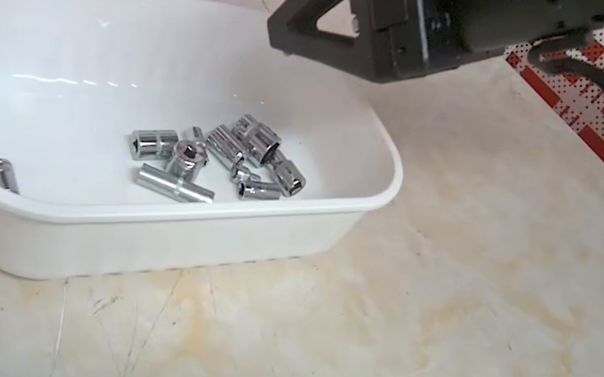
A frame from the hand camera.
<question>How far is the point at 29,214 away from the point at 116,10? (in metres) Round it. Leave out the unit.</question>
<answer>0.17</answer>
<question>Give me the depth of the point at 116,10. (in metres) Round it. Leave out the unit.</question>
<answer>0.31</answer>
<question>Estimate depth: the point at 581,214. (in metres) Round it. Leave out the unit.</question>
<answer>0.54</answer>
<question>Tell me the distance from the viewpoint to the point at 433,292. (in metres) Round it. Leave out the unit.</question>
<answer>0.36</answer>
